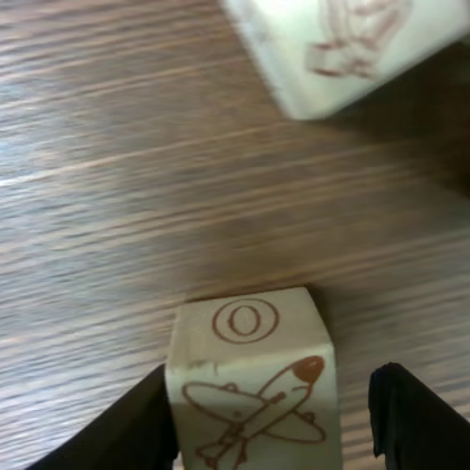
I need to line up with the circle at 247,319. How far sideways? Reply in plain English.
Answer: Probably 0.7 centimeters left.
